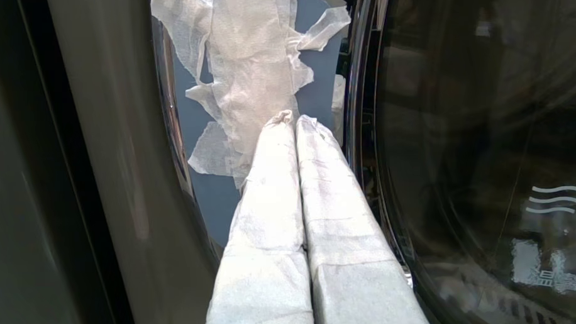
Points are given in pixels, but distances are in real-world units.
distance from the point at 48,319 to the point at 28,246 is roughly 6.1 cm
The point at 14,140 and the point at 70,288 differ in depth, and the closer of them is the point at 14,140.
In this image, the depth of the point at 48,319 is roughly 28.4 cm.
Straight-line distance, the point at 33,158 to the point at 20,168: 1.0 cm.
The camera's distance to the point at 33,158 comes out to 24.1 cm.
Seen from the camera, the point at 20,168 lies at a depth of 23.9 cm.
